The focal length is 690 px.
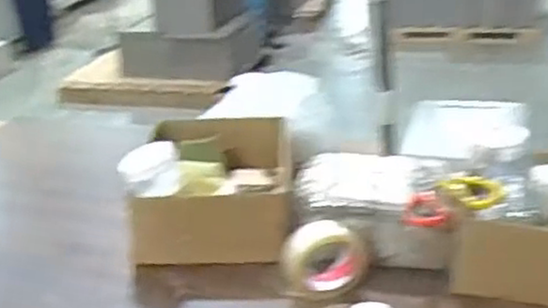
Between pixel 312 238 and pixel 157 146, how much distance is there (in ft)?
0.883

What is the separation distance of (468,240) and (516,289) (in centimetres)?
8.7

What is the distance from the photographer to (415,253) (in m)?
1.039

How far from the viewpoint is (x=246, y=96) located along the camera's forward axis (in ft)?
4.557

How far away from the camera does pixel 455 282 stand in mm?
1006

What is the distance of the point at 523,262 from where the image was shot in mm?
934

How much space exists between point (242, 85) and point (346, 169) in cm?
30.5

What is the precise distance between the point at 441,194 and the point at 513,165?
12.2 centimetres

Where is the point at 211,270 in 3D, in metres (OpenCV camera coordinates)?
(-0.093, 0.174, 1.015)

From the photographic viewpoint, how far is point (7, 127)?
178.9 centimetres

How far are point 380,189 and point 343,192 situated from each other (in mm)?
59

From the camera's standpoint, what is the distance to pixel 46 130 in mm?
1844

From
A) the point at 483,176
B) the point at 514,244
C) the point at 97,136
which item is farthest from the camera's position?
the point at 97,136

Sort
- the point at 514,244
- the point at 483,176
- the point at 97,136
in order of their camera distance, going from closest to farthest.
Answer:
the point at 514,244 < the point at 483,176 < the point at 97,136

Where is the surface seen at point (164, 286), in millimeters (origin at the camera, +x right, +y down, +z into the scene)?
(-159, 194, 982)

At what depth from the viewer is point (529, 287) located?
945 millimetres

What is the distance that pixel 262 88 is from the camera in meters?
1.386

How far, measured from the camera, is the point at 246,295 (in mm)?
990

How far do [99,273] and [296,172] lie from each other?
1.176ft

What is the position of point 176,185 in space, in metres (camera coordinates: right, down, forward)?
(-0.149, 0.047, 1.031)

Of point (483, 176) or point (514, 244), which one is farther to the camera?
point (483, 176)

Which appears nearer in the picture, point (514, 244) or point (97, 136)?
point (514, 244)
